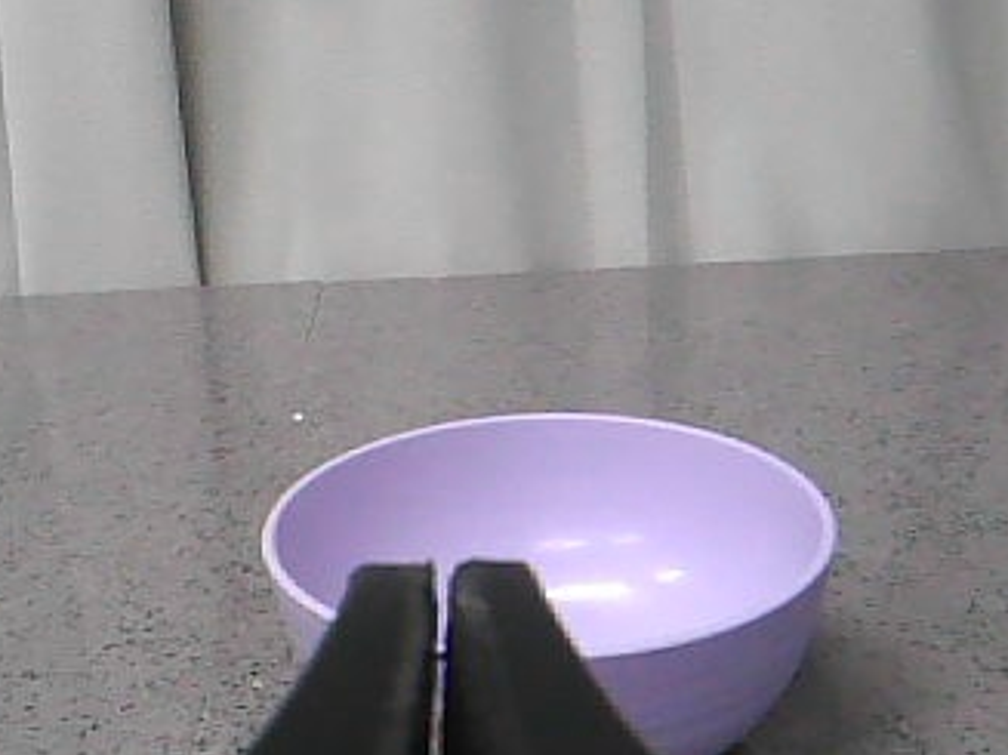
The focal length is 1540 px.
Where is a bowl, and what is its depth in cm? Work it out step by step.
Location: (676, 543)
Opposite edges: (300, 480), (810, 639)
Span in pixels = sqrt((810 - 300)^2 + (639 - 480)^2) = 534 px
Real span: about 13.2 cm
Depth = focal length * real span / span in pixels = 1540 * 13.2 / 534 = 38.1 cm
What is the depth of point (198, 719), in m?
0.393
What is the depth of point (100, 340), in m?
0.719
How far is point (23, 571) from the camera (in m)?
0.485
